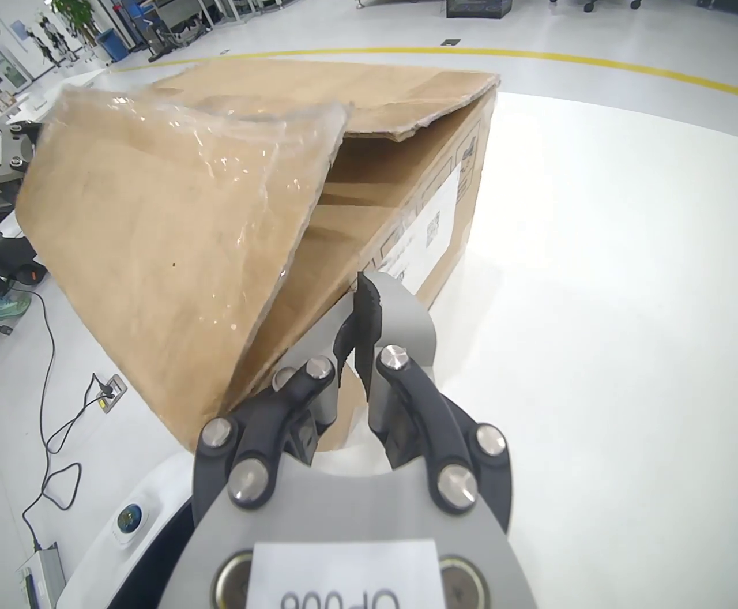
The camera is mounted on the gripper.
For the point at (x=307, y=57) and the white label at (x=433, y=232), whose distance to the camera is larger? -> The point at (x=307, y=57).
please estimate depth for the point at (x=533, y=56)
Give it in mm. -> 1551 mm.
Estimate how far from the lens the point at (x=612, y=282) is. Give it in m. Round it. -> 0.24 m.
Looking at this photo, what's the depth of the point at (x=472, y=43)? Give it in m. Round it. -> 1.78 m.
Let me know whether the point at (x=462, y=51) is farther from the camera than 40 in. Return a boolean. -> True
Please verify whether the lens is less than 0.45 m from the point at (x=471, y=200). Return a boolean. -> True
